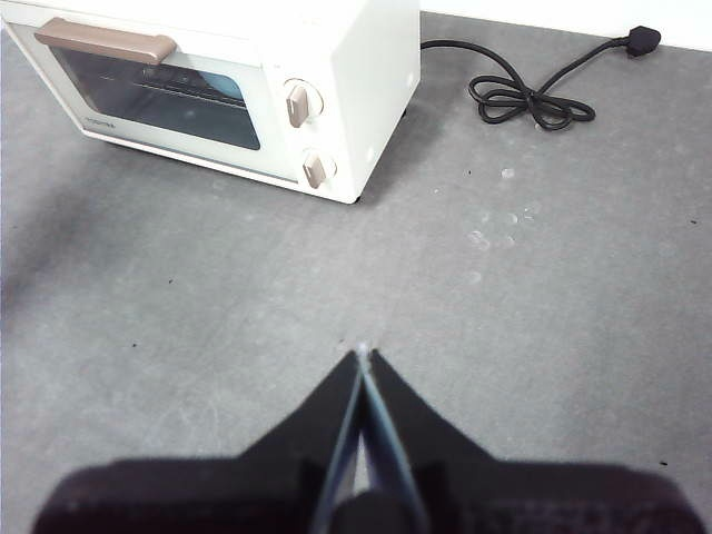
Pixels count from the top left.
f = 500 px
**Please report the distance between the lens and point (x=382, y=427). Report lengths in m. A rough figure will do.**
0.09 m.

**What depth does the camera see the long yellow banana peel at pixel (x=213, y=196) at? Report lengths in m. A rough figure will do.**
No long yellow banana peel in view, so I can't say.

**Estimate the distance from the camera to the oven at pixel (x=239, y=83). Report lengths in m. A rough figure will do.**
Close to 0.43 m.

**How far away from the viewer does point (x=448, y=234) sit? Report lengths in m. A rough figure will do.**
0.52 m from the camera.

